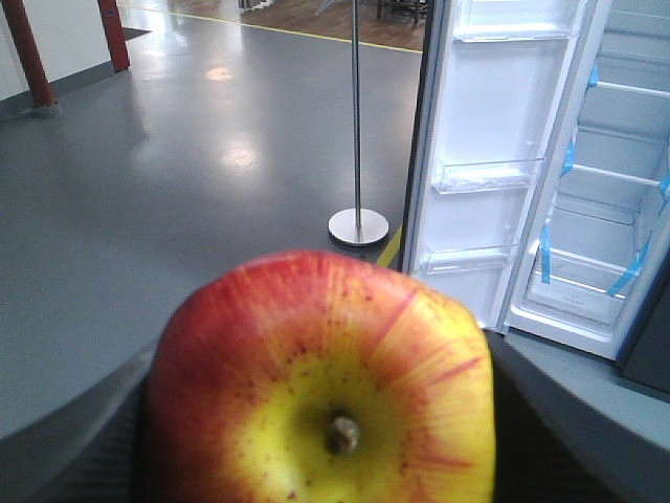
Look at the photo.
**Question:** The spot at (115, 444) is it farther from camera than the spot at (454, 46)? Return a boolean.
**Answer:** false

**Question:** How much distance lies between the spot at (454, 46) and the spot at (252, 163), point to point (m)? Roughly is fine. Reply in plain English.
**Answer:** Roughly 1.9 m in a straight line.

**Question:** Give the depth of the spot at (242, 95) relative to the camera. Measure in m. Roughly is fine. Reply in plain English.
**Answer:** Depth: 3.7 m.

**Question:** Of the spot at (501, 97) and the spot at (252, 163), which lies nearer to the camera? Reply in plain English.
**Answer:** The spot at (501, 97), by the look of it.

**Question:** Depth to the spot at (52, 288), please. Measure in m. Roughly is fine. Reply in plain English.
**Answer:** About 2.0 m from the camera.

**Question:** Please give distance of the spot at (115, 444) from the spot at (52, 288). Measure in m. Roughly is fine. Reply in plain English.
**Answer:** Roughly 2.2 m.

